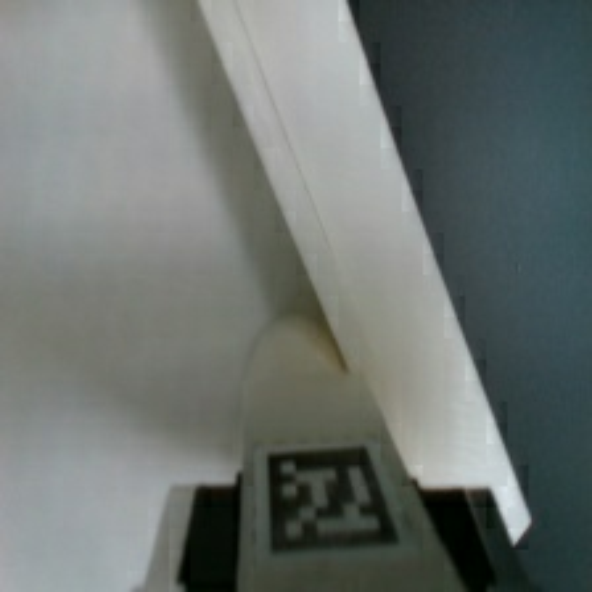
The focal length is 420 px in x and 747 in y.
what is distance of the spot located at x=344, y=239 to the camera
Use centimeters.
That's 10.2 cm.
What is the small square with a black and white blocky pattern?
It is a printed square marker tag, like those cameras use for tracking.
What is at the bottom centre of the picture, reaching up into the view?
It is part of the gripper, with a rounded finger tip.
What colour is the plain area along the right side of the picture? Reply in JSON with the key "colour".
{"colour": "dark blue-grey"}
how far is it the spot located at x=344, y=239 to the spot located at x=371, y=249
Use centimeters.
Estimated: 0.7 cm.
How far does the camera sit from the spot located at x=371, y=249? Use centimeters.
The depth is 10.3 cm.
